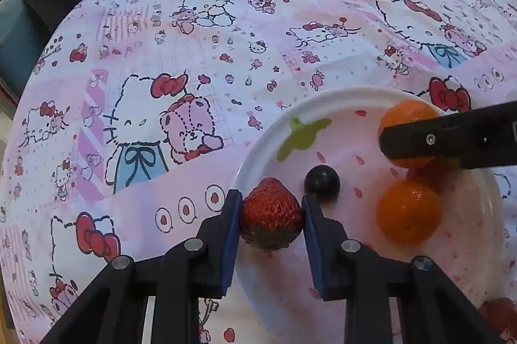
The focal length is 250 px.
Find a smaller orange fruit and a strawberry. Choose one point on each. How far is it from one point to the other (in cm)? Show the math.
Smaller orange fruit: at (409, 209), depth ≈ 12.1 cm
Strawberry: at (272, 214), depth ≈ 10.5 cm
Gap across the image ≈ 8.0 cm
Depth gap = 12.1 - 10.5 = 1.6 cm
Distance = √(gap across the image² + depth gap²) = √(8.0² + 1.6²) = 8.2 cm
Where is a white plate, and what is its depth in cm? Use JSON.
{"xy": [467, 241], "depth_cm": 12.3}
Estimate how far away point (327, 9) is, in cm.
26.8
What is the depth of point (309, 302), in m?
0.123
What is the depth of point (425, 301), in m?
0.048
